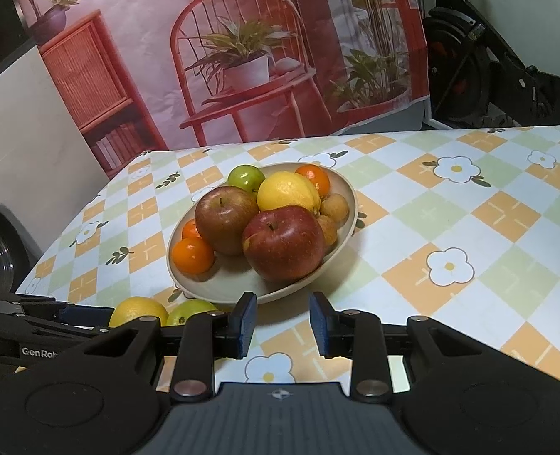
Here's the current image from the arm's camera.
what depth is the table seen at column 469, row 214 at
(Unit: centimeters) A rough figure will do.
Around 25 centimeters.

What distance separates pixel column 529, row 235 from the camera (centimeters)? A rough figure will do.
Around 21 centimeters.

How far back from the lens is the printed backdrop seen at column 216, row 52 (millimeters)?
About 780 millimeters from the camera.

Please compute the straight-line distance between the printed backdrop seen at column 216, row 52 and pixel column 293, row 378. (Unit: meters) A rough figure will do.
~0.86 meters

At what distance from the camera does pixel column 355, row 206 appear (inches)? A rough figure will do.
Roughly 11 inches.

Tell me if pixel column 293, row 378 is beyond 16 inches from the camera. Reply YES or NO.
NO

